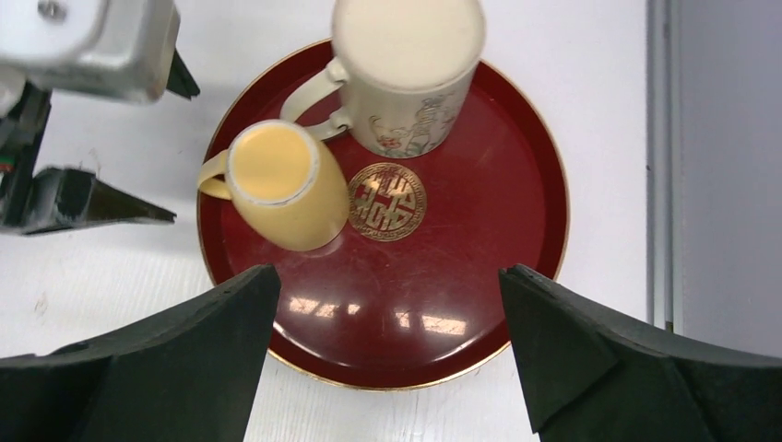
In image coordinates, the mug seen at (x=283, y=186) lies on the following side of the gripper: left.
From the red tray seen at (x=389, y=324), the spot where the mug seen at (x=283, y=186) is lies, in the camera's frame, 6.2 centimeters left, 10.4 centimeters up and 8.7 centimeters back.
